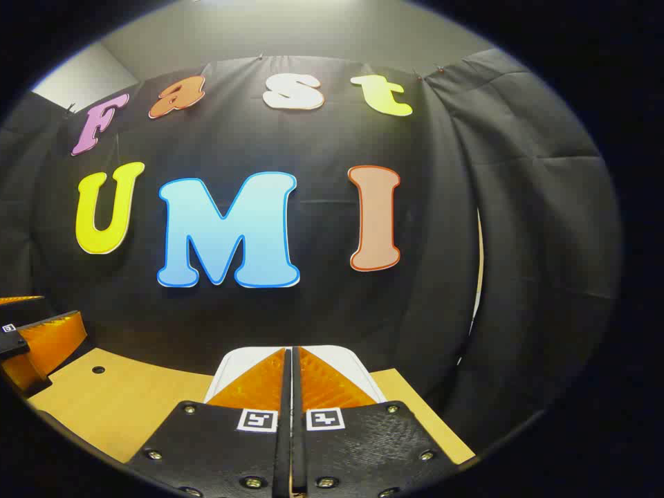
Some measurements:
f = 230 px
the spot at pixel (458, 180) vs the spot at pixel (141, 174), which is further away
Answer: Of the spot at pixel (458, 180) and the spot at pixel (141, 174), the more remote from the camera is the spot at pixel (458, 180).
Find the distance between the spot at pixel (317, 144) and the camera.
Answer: Looking through the camera, the spot at pixel (317, 144) is about 0.507 m away.
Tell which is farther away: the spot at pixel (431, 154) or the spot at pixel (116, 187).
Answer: Checking the spot at pixel (431, 154) against the spot at pixel (116, 187), the farther from the camera turns out to be the spot at pixel (431, 154).
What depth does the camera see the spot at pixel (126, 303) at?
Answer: The camera is separated from the spot at pixel (126, 303) by 0.399 m.
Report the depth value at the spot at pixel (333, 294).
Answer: The depth at the spot at pixel (333, 294) is 0.530 m.
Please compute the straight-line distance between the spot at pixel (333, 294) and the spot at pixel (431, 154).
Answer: The distance from the spot at pixel (333, 294) to the spot at pixel (431, 154) is 0.553 m.
